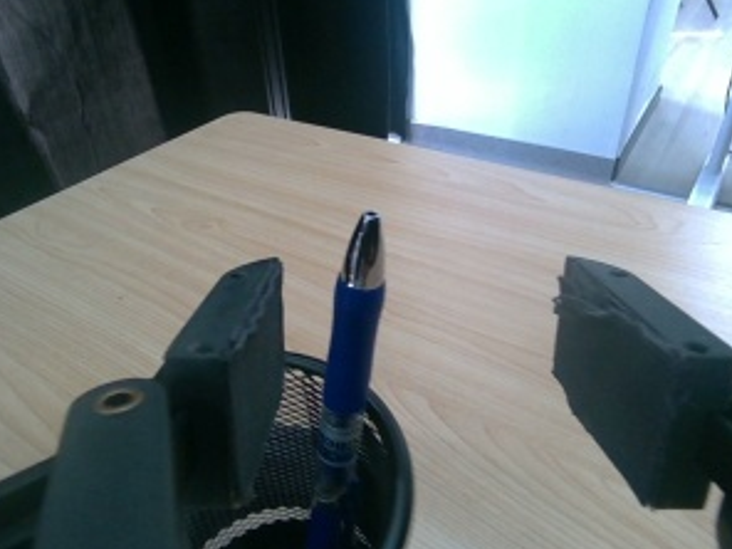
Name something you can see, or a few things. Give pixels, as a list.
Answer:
- blue pen [352, 342]

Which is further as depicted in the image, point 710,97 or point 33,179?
point 710,97

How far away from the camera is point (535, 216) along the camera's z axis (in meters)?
0.40

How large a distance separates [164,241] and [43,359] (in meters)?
0.13

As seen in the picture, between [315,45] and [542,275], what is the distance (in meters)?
1.29

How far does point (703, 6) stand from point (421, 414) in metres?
4.26

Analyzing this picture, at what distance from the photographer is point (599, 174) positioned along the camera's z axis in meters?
1.69

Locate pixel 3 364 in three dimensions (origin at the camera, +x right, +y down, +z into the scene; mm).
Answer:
(-206, 51, 309)

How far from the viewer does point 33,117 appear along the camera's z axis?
1088mm

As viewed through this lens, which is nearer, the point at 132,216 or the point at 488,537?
the point at 488,537

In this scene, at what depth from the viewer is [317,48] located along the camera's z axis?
1.44 m

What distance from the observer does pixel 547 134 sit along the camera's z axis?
5.645ft

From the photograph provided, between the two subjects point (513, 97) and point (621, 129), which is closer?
point (621, 129)

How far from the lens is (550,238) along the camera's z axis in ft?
1.23

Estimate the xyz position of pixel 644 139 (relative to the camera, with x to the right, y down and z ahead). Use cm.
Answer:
(100.2, -48.5, 190.0)

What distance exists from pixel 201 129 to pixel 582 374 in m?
0.57

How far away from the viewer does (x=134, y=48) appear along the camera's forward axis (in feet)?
4.02

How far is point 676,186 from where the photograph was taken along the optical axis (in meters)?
1.62
